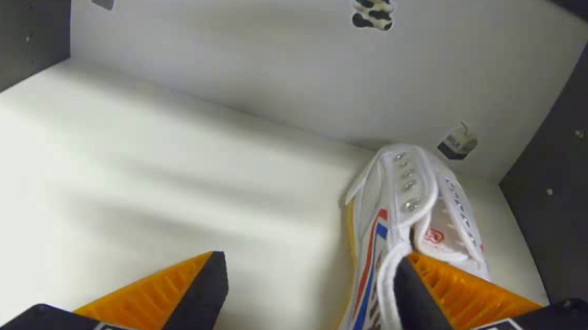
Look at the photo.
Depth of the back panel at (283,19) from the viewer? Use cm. 24 centimetres
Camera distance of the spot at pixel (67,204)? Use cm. 16 centimetres
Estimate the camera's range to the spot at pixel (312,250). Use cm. 19 centimetres
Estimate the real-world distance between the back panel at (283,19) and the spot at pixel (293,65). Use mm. 45 millimetres
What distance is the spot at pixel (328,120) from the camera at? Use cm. 29 centimetres
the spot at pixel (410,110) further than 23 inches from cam no
